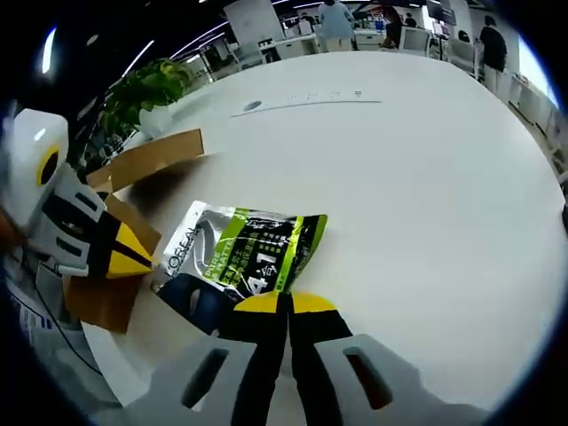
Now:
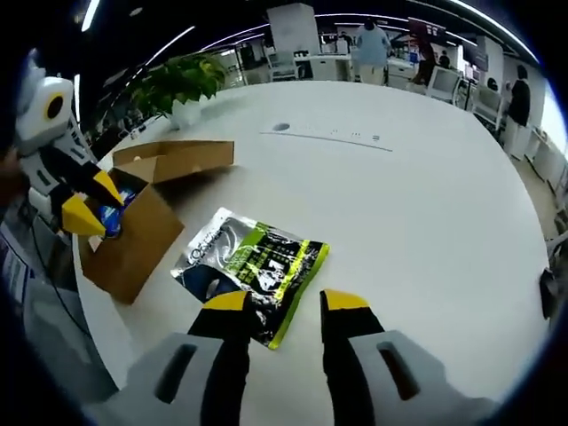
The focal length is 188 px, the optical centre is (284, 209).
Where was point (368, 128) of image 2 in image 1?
[347, 86]
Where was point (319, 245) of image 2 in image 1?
[316, 219]
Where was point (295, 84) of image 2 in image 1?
[263, 67]
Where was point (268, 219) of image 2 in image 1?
[248, 204]
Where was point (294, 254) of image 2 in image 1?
[286, 239]
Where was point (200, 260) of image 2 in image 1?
[178, 269]
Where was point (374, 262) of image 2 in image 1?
[394, 228]
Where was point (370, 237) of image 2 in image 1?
[380, 197]
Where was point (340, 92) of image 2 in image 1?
[310, 62]
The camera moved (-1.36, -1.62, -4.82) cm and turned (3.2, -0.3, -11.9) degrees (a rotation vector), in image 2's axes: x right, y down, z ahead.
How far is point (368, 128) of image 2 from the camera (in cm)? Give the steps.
In image 1: (347, 86)
Lens distortion: too large to triangulate
Depth ≈ 35.4 cm
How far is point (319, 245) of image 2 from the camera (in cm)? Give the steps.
In image 1: (316, 219)
Lens distortion: small
Without the rotation = (316, 219) rotated by (-3.2, 0.3, 11.9) degrees = (313, 236)
Shift in y = 236 − 245 = -9 px, too small to triangulate
Depth ≈ 19.5 cm
